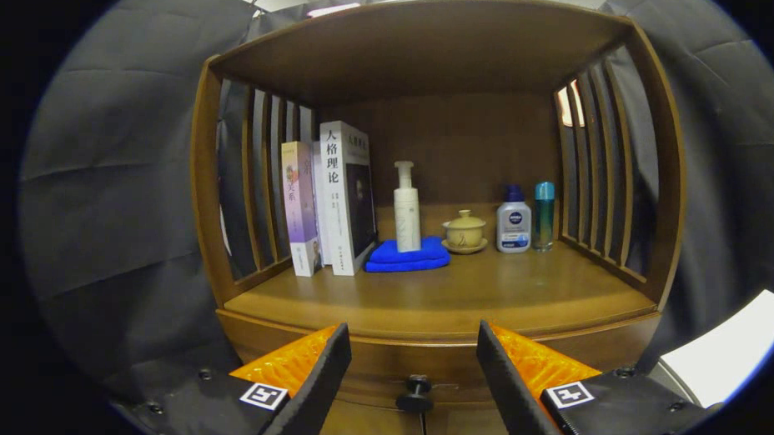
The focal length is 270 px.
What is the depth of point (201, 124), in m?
0.233
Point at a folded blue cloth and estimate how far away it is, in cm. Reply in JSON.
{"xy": [410, 260], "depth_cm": 40.7}
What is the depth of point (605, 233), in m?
0.336
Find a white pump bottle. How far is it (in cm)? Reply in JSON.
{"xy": [406, 213], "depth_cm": 45.5}
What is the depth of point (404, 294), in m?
0.322
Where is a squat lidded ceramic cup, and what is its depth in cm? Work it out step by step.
Pixel: (464, 232)
Opposite edges: (443, 232), (485, 232)
Span in the image = 485 − 443 = 42 px
Physical span ≈ 7.4 cm
Depth = focal length × physical span ÷ span in the image = 270 × 7.4 ÷ 42 = 47.6 cm
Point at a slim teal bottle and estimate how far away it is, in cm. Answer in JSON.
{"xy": [544, 213], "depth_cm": 43.9}
